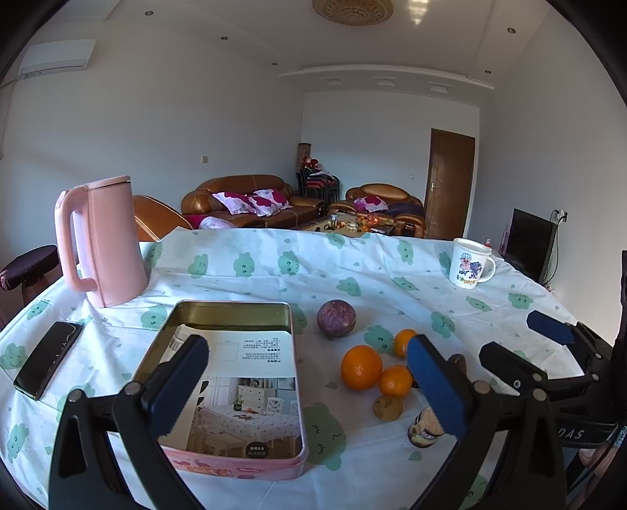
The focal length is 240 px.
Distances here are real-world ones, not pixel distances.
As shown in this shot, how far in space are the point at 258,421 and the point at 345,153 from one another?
476.5 cm

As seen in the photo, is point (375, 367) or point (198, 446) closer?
point (198, 446)

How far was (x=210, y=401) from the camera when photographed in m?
0.196

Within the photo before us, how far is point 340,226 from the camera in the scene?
221.1 cm

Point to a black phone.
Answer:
(49, 363)

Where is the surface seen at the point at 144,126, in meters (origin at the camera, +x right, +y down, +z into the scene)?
(-1.673, -1.467, 1.719)

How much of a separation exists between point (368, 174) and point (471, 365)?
4.485 meters

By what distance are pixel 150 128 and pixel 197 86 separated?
869mm

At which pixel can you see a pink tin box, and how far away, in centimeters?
[235, 467], 11.4 centimeters

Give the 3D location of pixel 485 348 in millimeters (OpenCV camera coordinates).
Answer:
(115, 52, 116)

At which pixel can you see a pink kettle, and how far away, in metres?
(104, 243), 0.288 metres

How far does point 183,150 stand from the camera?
90.26 inches

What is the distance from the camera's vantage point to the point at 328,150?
14.295 feet

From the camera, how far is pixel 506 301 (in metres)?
0.383

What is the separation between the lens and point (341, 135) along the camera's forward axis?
4153 mm

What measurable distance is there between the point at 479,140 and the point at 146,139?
5081 mm

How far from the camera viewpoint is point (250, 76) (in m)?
2.735

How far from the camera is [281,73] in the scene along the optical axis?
3.205 meters

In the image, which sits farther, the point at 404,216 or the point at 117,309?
the point at 404,216

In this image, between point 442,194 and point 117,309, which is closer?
point 117,309
